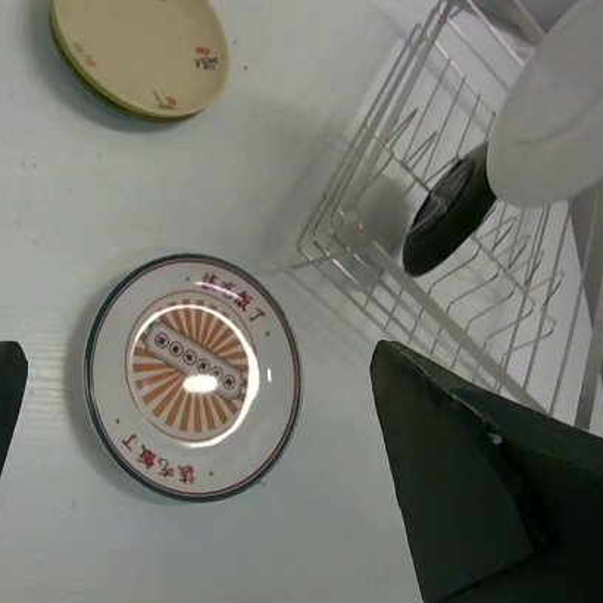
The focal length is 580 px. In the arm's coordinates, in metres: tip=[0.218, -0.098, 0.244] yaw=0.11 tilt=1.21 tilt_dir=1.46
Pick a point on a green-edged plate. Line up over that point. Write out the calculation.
Green-edged plate: pixel (75, 71)
Going straight down, the gripper lands at: (12, 409)
Error right in the picture ≈ 0.019 m
Error up in the picture ≈ 0.238 m
Picture right, in the arm's axes = (cos(yaw), sin(yaw)) = (cos(0.11), sin(0.11)) = (0.994, 0.110)
Picture up, in the arm's axes = (-sin(yaw), cos(yaw)) = (-0.110, 0.994)
Move = error right × picture right + error up × picture up = 0.019 × (0.994, 0.110) + 0.238 × (-0.110, 0.994) = (-0.007, 0.239) m
New position = tip + move = (0.218, -0.098) + (-0.007, 0.239) = (0.211, 0.141) m
Distance to move = √((-0.007)² + 0.239²) = 0.239 m
Lined up to begin with (within 0.02 m)? 0.239 ≥ 0.02, so no
